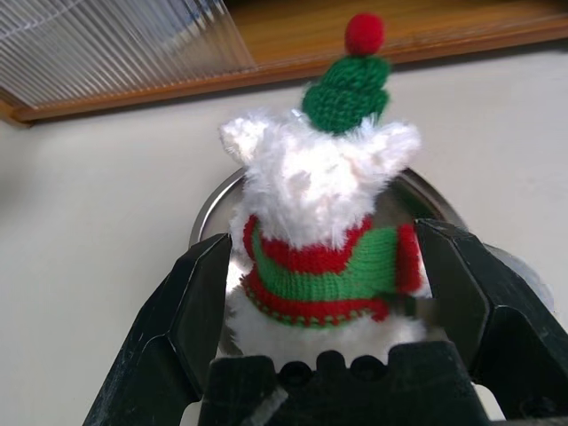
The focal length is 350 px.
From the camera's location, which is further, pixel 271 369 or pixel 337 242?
pixel 337 242

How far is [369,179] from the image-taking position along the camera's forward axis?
12.3cm

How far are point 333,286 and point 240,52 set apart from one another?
0.696 feet

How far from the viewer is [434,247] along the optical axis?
3.71 inches

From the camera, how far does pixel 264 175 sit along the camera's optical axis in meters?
0.12

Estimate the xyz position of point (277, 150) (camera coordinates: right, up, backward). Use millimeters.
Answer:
(-1, 21, -118)

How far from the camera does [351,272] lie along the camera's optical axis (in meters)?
0.13

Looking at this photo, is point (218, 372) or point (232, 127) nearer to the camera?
point (218, 372)

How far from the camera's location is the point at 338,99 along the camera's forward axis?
13.0 centimetres

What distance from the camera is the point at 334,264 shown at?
5.02 inches

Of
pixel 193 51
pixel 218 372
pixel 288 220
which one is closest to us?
pixel 218 372

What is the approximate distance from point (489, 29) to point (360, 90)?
0.17 m

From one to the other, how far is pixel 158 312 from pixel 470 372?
0.07 meters

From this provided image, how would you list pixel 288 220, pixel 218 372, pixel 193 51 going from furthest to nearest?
pixel 193 51
pixel 288 220
pixel 218 372

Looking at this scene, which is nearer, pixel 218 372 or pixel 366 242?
pixel 218 372

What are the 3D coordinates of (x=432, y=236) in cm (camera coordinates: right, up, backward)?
(4.3, -0.7, -9.6)

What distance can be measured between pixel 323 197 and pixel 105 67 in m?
0.27

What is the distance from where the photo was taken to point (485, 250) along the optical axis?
0.08m

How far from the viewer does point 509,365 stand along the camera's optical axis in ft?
0.21

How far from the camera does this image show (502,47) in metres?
0.23

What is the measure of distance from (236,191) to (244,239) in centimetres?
5.2

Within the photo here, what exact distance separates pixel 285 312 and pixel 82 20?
0.871ft

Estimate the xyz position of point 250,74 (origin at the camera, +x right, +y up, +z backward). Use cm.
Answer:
(-2.2, 10.6, -26.4)
